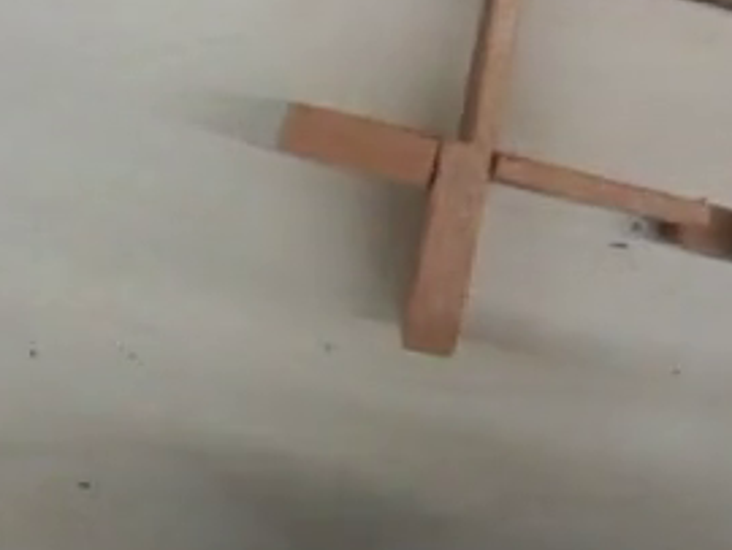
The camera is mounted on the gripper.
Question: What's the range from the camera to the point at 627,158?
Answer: ~178 mm.

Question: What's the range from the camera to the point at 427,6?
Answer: ~176 mm.

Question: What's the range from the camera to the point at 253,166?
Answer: ~177 mm.

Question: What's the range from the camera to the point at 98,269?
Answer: ~178 mm.

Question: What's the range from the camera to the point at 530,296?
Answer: ~179 mm.

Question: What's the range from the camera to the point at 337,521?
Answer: ~181 mm.

